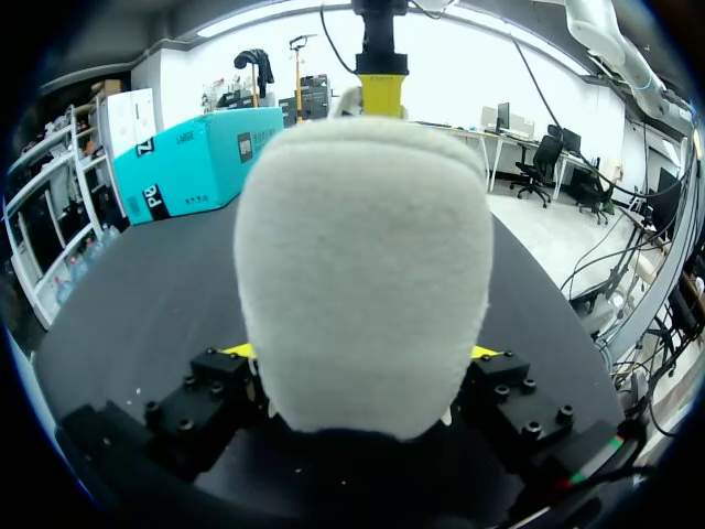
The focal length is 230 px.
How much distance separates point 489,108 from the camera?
2374 millimetres

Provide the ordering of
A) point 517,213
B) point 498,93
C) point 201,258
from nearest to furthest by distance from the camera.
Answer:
1. point 201,258
2. point 517,213
3. point 498,93

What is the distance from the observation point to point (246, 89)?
222.0 centimetres

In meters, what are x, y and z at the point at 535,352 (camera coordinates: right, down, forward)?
(0.123, 0.064, 0.116)

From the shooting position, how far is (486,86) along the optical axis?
2187 millimetres

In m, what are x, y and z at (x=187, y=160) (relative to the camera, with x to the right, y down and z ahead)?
(-0.263, -0.153, 0.263)

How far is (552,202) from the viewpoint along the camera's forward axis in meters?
2.392

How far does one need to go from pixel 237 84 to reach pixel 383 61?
354.8 centimetres

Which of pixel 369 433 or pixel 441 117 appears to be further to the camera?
pixel 441 117

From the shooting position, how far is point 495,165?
8.068 feet

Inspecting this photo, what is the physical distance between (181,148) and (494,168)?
3191 millimetres

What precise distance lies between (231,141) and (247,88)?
3069 mm

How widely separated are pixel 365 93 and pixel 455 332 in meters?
0.123

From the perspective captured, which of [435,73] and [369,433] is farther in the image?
[435,73]

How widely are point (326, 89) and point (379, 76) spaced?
2.717m

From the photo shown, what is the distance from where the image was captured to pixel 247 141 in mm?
378

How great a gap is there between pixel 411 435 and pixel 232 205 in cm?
37.7

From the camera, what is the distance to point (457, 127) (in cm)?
228.6

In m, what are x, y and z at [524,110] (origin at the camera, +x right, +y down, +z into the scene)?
(2.568, -2.279, 2.304)

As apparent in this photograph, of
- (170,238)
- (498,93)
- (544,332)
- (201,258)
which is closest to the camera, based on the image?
(544,332)

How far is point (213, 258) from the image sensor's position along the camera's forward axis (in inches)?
8.37

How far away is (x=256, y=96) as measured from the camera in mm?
1952

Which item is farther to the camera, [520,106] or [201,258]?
[520,106]
